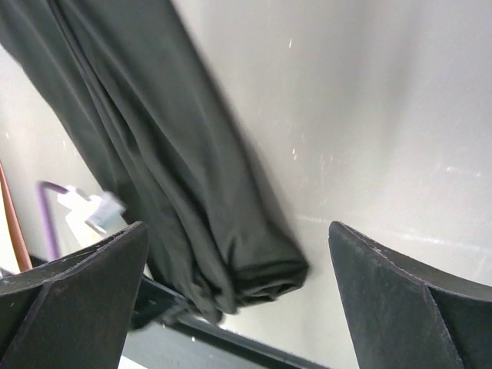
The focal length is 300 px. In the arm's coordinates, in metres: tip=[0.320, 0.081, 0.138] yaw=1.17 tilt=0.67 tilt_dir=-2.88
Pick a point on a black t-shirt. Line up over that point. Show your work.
Black t-shirt: pixel (154, 138)
Where the gripper would land: (304, 164)
Error right in the picture ≈ -0.160 m
Error up in the picture ≈ 0.007 m
Picture right, in the arm's axes = (cos(yaw), sin(yaw)) = (cos(1.17), sin(1.17)) = (0.390, 0.921)
Picture up, in the arm's axes = (-sin(yaw), cos(yaw)) = (-0.921, 0.390)
Move = error right × picture right + error up × picture up = -0.160 × (0.390, 0.921) + 0.007 × (-0.921, 0.390) = (-0.069, -0.145) m
Target = tip + move = (0.320, 0.081) + (-0.069, -0.145) = (0.251, -0.064) m
Length of the move = √((-0.069)² + (-0.145)²) = 0.161 m
Lined up already (within 0.02 m)? 0.161 ≥ 0.02, so no
